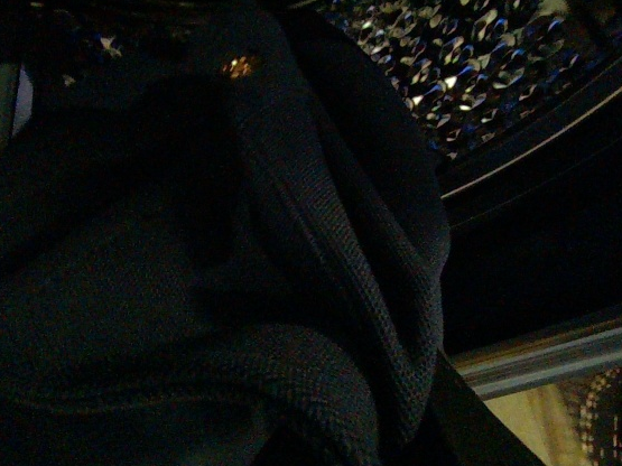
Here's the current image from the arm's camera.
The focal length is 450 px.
Q: Please determine whether the drum wall at <467, 44> is closer to the camera than the ribbed navy fabric at <300, 290>.
A: no
Q: How much distance separates the camera from point <355, 410>? Answer in a sentence.
A: Point <355, 410> has a depth from the camera of 60 millimetres.
Q: Could you check if point <401, 383> is closer to the camera than 90 millimetres?
A: yes
Q: For point <189, 367> and point <575, 177>, which is farther from the camera? Answer in a sentence.
A: Between point <575, 177> and point <189, 367>, the one that lies farther from the camera is point <575, 177>.
Q: How much distance separates the camera from point <260, 338>? Answer in a sentence.
A: The depth of point <260, 338> is 66 millimetres.
